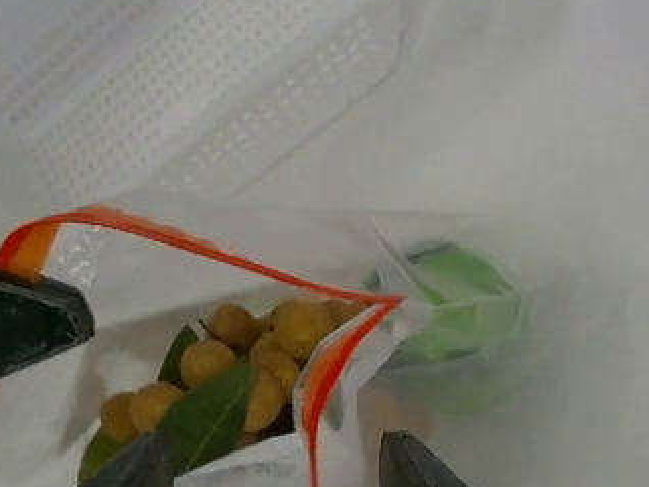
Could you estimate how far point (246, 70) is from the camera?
~59cm.
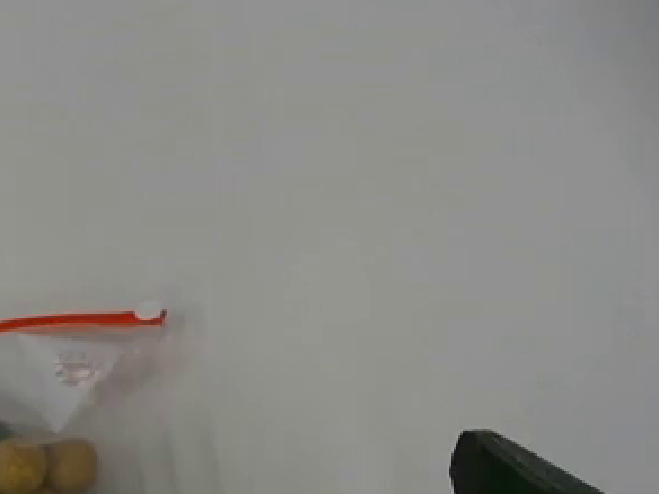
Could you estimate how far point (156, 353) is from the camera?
~51cm.
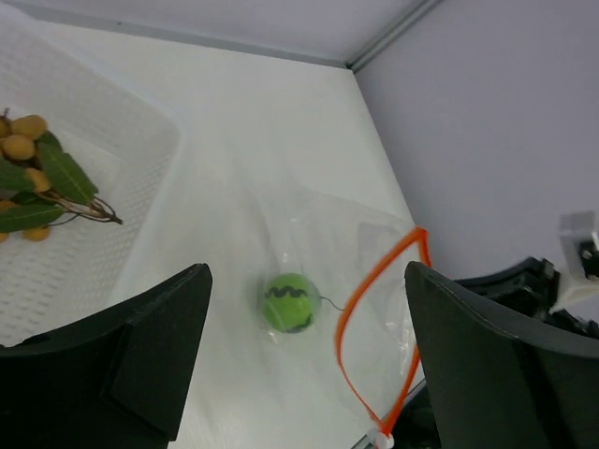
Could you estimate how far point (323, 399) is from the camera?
~55cm.
